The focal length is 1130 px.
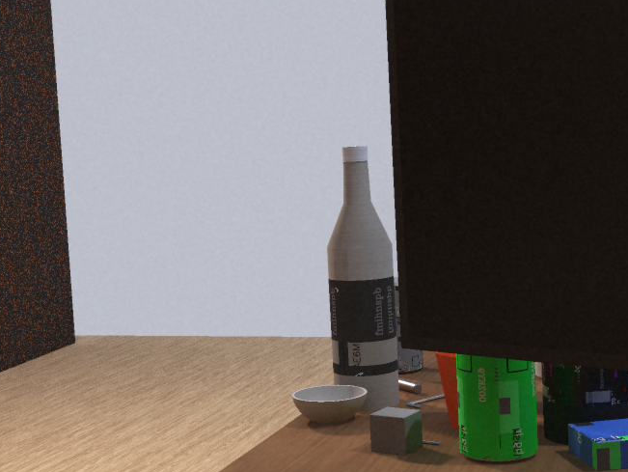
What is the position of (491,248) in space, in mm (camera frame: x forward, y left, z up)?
(906, -143, -10)

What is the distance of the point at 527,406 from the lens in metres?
1.05

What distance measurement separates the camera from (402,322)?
97.5 cm

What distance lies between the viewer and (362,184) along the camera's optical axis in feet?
4.25

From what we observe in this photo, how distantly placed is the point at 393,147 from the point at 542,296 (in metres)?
0.19

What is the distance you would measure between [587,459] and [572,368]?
0.10 metres

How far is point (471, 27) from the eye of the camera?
90.0 centimetres

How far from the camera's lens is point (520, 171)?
0.88m

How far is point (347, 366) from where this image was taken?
1293mm

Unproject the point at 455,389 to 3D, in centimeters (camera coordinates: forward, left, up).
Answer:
(117.2, -14.7, -15.9)

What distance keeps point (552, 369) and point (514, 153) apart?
0.31 metres

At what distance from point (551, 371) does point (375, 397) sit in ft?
0.82

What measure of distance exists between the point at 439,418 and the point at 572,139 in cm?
47.7

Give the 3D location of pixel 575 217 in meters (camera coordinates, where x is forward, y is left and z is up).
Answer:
(0.853, -0.198, 0.014)

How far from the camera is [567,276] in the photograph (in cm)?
86.2

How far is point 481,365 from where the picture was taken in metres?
1.04

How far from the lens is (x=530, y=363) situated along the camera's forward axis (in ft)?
3.45
